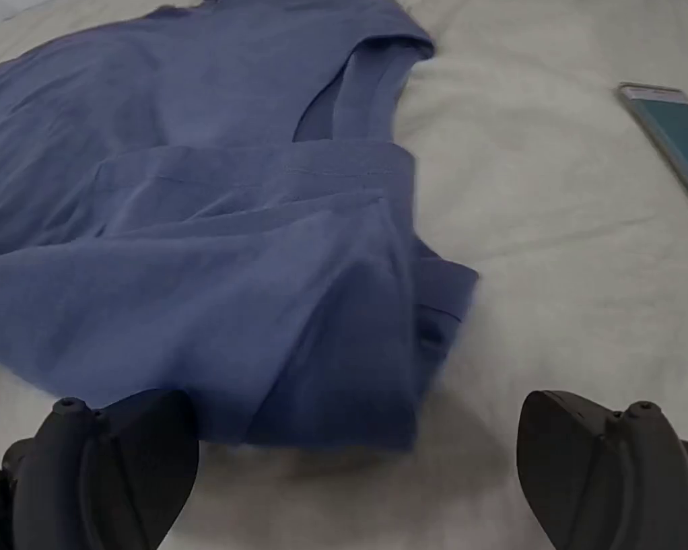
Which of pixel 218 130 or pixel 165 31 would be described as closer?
pixel 218 130

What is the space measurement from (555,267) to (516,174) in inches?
2.10

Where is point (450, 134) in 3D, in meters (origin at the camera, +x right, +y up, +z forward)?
(0.055, 0.072, 0.184)

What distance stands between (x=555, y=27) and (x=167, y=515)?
39.3 cm

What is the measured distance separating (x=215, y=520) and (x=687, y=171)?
278 mm

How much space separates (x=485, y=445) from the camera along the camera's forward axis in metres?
0.107

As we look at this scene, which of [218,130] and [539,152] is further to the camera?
[218,130]

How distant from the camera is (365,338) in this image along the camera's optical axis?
114 millimetres

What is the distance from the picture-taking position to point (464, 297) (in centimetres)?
13.2

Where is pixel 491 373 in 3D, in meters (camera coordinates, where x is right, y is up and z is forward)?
(0.048, -0.034, 0.119)

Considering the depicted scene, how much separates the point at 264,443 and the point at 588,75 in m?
0.295

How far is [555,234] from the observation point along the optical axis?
0.147m

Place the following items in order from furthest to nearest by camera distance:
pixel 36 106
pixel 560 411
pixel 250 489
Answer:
pixel 36 106 > pixel 250 489 > pixel 560 411

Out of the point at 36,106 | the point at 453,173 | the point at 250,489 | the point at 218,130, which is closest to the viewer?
the point at 250,489

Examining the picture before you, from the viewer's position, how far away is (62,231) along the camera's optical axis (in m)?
0.167

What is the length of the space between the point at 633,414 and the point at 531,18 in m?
0.337

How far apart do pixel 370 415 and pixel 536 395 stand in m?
0.048

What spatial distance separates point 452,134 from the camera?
18.4cm

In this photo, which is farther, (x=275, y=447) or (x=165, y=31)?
(x=165, y=31)

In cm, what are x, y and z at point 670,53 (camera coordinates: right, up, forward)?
(30.6, 19.3, 22.5)

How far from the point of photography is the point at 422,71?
0.216 m

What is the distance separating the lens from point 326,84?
21.3 centimetres

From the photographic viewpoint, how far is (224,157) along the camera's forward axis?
0.175 m
